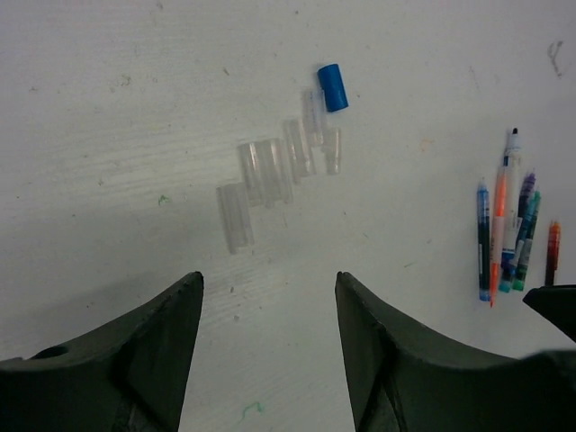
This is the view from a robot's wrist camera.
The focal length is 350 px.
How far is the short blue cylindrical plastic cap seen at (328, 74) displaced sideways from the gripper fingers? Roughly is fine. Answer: 3 centimeters right
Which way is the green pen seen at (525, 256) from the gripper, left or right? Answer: right
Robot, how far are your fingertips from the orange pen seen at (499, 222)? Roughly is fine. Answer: 31 centimeters
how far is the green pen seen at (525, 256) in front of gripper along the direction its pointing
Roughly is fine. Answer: 14 centimeters
